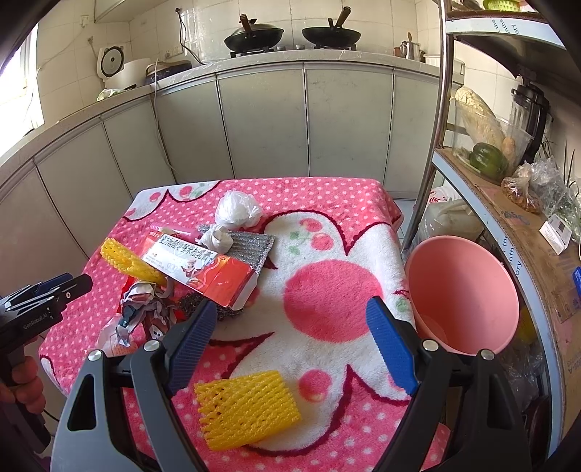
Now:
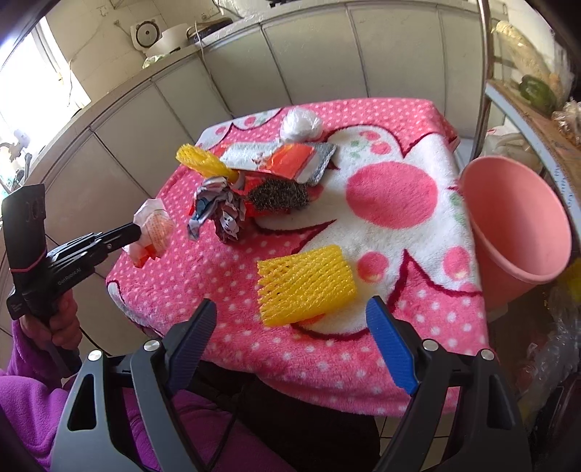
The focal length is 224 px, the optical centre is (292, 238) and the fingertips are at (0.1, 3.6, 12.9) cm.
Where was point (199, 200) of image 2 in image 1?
[126, 307]
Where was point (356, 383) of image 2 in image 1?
out of view
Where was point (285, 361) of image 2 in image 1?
out of view
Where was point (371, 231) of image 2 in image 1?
[312, 346]
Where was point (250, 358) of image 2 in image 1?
out of view
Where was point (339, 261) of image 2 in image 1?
[280, 390]
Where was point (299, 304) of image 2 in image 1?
[244, 432]
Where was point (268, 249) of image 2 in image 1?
[203, 361]
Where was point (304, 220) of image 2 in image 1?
[239, 331]
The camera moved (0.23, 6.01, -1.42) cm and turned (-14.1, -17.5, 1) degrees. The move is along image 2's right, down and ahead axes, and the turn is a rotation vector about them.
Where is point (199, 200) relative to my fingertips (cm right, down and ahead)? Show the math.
Match in image 1: (126, 307)
Lens distortion: too large to triangulate
Estimated depth ≈ 21.7 cm
Right of the camera ≈ -9.6 cm
Down from the camera ≈ -4.0 cm
Offset = (right, down, depth) - fingertips = (-9.6, -4.0, 21.7) - (0.1, 3.6, 12.9) = (-9.7, -7.6, 8.8) cm
Between the fingers? no
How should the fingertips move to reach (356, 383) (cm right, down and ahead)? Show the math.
Match in image 1: out of view, so can't triangulate
Estimated depth ≈ 13.0 cm
Right of the camera ≈ 4.5 cm
Down from the camera ≈ 10.3 cm
Offset = (right, down, depth) - fingertips = (4.5, 10.3, 13.0) - (0.1, 3.6, 12.9) = (4.4, 6.7, 0.1) cm
Between the fingers? no
